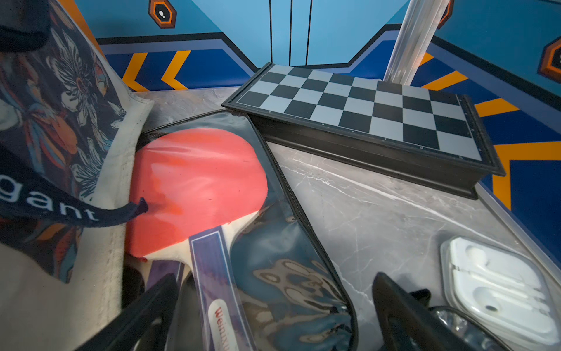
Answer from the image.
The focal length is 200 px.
> How far in front of the end effector tip, along its axis, is the red paddle seen at <197, 182>? Tell me briefly.
About 115 millimetres along the axis.
> My fingers need to get to the white earphone case seen at <498, 288>. Left or right, up or down, forward or back, by how much each? Tell me briefly.
I'd say 168 millimetres right, 52 millimetres down and 35 millimetres forward.
> need to line the fingers up with the red paddle seen at <197, 182>, which way, left or right? Tell me briefly.
I'd say left.
> distance left right from fingers to the black-and-grey chequered board seen at <364, 112>? Tell me briefly.
Around 116 millimetres right.
> how about the black-and-grey chequered board seen at <364, 112>, up or down from the gripper's centerline in the gripper cam? Tell me briefly.
Up, in the camera frame.
> Tell me whether the jaws would still fall short of the black-and-grey chequered board seen at <364, 112> once pushed 100 millimetres along their axis.
Yes.
